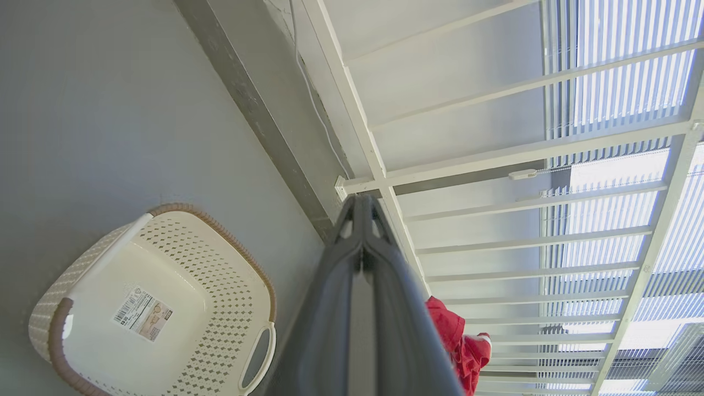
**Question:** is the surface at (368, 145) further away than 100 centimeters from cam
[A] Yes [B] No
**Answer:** [B]

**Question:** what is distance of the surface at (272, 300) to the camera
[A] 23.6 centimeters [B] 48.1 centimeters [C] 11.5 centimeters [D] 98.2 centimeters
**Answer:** [B]

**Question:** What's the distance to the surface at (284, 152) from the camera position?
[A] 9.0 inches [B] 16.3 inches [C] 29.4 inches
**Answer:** [C]

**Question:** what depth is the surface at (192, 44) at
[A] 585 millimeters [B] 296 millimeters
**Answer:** [A]

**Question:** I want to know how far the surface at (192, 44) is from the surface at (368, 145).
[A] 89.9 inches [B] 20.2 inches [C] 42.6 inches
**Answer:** [B]

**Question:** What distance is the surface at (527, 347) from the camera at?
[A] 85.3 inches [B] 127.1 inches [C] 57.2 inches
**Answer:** [C]

